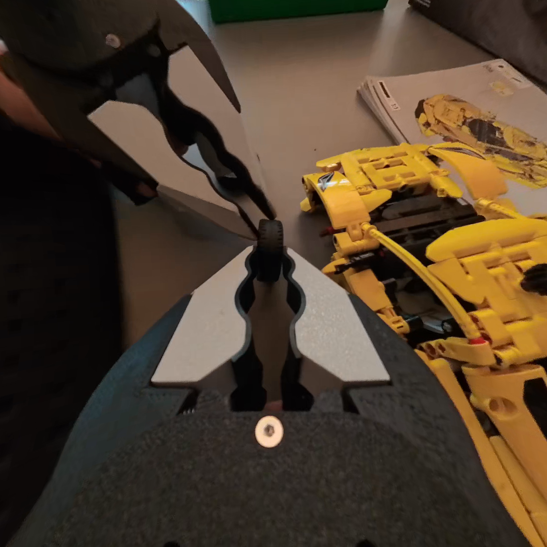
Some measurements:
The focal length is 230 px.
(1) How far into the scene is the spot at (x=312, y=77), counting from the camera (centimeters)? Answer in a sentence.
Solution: The estimated depth of the spot at (x=312, y=77) from the camera is 28.2 cm.
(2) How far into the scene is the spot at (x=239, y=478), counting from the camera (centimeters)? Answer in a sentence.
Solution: The estimated depth of the spot at (x=239, y=478) from the camera is 4.3 cm.
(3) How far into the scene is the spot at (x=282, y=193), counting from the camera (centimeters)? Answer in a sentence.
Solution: The estimated depth of the spot at (x=282, y=193) from the camera is 21.0 cm.
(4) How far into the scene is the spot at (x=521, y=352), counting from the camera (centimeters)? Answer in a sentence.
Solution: The estimated depth of the spot at (x=521, y=352) from the camera is 9.0 cm.
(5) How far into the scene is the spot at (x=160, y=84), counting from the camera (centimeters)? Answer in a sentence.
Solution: The estimated depth of the spot at (x=160, y=84) from the camera is 13.2 cm.
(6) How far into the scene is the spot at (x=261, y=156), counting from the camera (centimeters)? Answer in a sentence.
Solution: The estimated depth of the spot at (x=261, y=156) from the camera is 22.9 cm.
